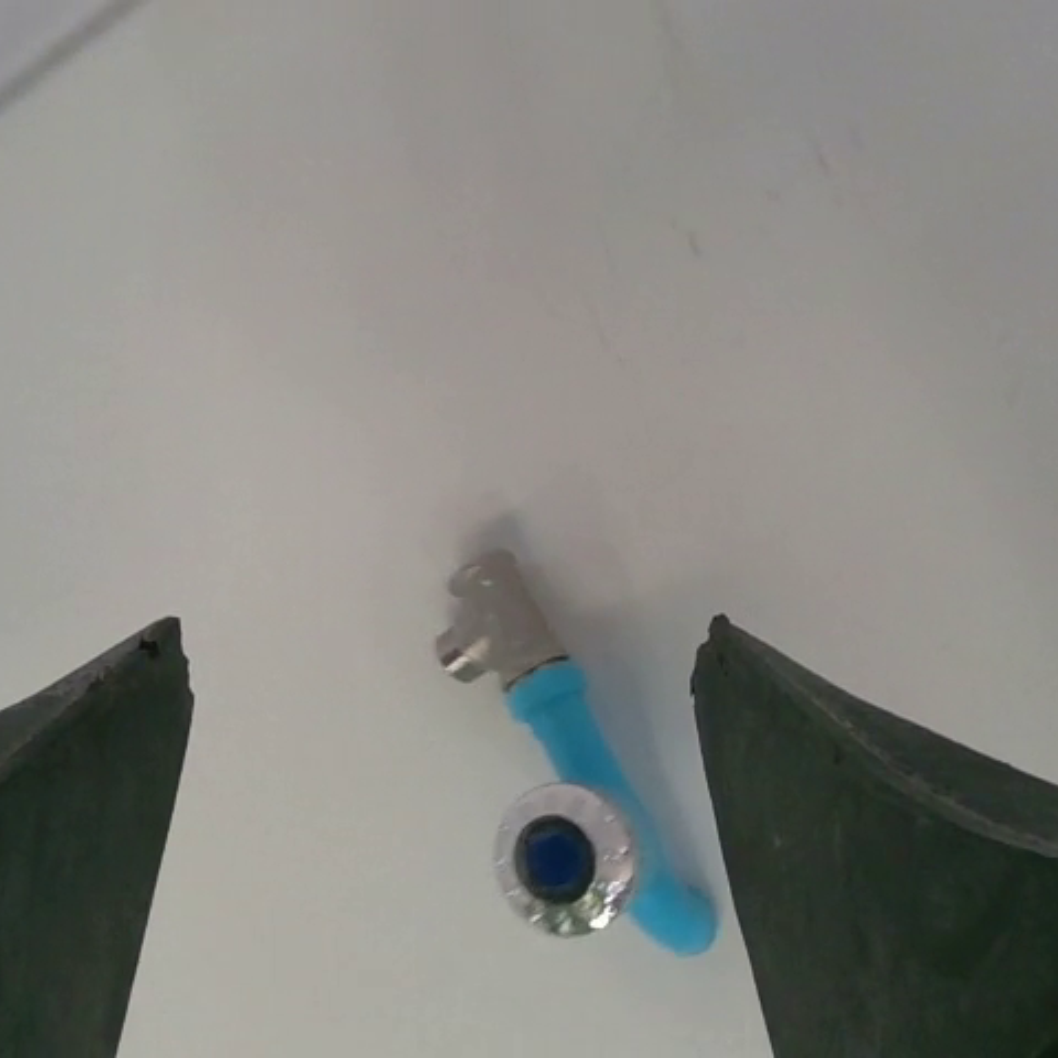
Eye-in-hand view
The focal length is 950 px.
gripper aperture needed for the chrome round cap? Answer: about 3.8 cm
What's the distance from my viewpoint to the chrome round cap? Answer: about 25.3 cm
